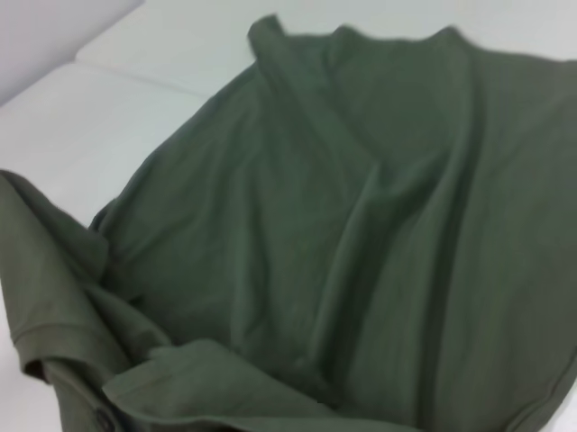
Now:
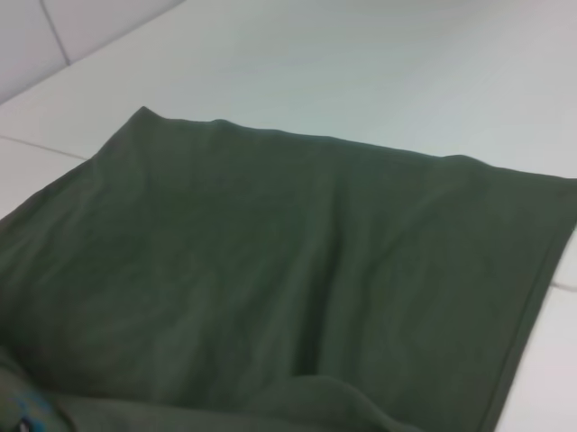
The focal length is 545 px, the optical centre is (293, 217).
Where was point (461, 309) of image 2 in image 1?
[543, 240]
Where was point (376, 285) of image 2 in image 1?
[459, 218]
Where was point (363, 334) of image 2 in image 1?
[447, 264]
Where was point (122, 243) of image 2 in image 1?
[218, 180]
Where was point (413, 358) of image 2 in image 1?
[495, 286]
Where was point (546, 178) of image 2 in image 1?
out of view
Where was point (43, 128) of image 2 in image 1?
[135, 70]
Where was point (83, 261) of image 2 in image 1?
[186, 197]
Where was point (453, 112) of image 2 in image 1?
[541, 38]
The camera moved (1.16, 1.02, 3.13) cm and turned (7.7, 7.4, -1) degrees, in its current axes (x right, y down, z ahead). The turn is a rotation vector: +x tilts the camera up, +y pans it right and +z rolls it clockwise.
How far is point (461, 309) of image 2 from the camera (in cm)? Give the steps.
In image 1: (543, 240)
Lens distortion: small
With the camera's turn undone = (543, 240) rotated by (-7.7, -7.4, 1) degrees = (464, 315)
Disparity in y = 315 − 309 = 6 px, too small to triangulate
Depth by eye ≈ 37.4 cm
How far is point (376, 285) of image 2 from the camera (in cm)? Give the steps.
In image 1: (459, 218)
Lens distortion: small
With the camera's turn undone = (459, 218) rotated by (-7.7, -7.4, 1) degrees = (385, 293)
Disparity in x = 385 − 376 = 9 px, too small to triangulate
Depth by eye ≈ 40.5 cm
